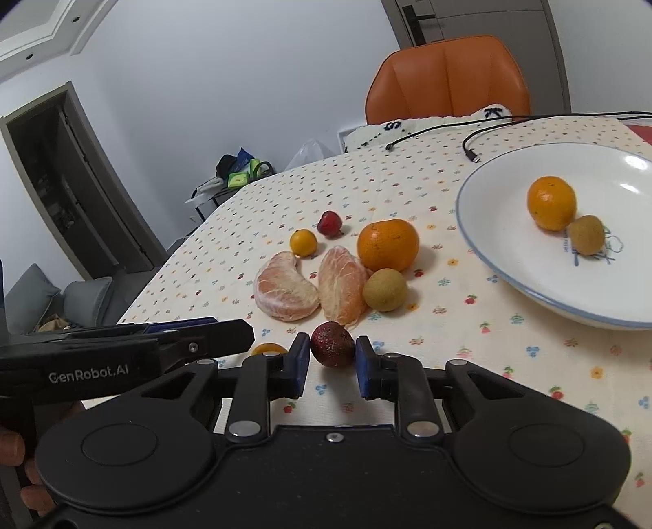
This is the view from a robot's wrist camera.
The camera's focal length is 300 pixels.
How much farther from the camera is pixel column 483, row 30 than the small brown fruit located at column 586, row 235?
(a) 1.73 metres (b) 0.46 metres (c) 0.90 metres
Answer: (c) 0.90 metres
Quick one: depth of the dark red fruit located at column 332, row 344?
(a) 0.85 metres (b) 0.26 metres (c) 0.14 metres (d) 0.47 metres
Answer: (c) 0.14 metres
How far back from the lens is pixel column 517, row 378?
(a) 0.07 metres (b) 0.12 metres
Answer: (b) 0.12 metres
